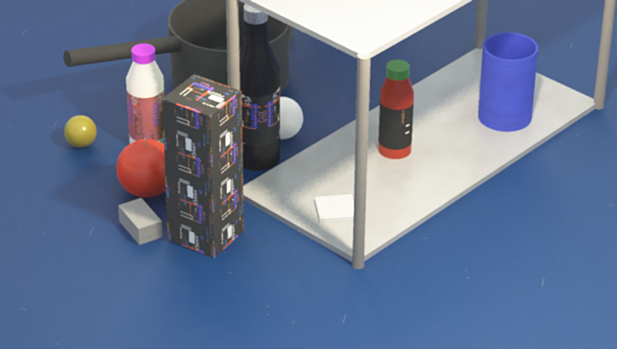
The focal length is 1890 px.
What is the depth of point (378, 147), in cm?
250.4
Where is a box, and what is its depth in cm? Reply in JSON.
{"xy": [204, 164], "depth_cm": 225.4}
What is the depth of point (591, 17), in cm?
281.7
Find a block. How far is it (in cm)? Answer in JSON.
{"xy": [140, 221], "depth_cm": 234.8}
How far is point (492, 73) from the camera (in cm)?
250.5
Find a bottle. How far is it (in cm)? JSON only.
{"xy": [259, 94], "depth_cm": 241.5}
